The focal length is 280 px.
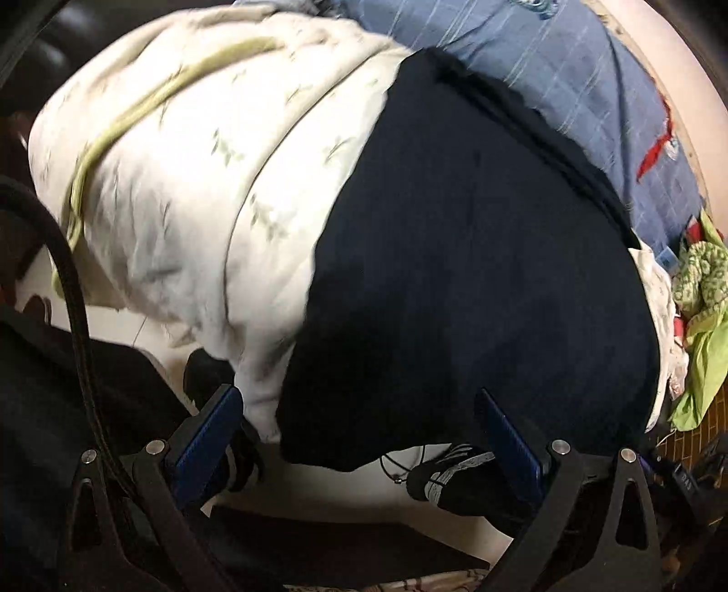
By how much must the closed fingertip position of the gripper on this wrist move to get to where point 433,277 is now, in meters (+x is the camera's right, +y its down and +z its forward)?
(0.038, -0.050, 0.009)

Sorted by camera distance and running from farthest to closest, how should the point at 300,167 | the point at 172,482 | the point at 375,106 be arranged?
the point at 375,106, the point at 300,167, the point at 172,482

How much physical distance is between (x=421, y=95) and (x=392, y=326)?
0.180 meters

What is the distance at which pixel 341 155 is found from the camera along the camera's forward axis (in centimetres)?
13.1

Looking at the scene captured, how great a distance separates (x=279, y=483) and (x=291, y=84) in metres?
0.585

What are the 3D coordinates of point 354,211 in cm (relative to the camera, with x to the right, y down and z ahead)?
(-0.2, -4.8, 13.7)

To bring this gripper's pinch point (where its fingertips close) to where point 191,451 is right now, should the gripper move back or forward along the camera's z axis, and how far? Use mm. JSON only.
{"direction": "back", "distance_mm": 70}

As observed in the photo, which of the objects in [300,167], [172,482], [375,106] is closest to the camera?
[172,482]

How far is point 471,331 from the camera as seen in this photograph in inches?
5.50

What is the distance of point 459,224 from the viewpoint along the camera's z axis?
0.148 metres

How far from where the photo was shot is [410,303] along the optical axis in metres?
0.135

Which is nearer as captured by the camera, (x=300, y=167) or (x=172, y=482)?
(x=172, y=482)

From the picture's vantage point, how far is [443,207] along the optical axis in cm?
14.7

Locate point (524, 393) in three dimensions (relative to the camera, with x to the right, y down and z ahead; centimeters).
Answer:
(9.8, 5.1, 13.9)

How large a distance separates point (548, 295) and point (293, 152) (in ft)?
0.564

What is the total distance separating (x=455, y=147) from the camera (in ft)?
0.540

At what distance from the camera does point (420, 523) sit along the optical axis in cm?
50.0

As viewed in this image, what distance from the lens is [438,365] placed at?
13.8 centimetres

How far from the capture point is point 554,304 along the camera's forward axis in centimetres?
14.9

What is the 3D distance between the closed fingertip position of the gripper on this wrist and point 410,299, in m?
0.046

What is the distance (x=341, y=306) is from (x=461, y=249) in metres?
0.073

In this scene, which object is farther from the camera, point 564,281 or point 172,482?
point 564,281

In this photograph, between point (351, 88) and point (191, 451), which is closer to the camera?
point (191, 451)

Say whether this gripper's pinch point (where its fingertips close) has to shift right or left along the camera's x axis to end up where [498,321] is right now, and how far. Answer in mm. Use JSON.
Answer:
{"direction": "right", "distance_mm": 78}

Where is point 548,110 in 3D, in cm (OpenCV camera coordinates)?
(39.0, -40.0, 36.9)

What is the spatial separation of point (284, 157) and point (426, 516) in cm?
70.8

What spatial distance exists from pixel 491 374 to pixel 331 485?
0.480m
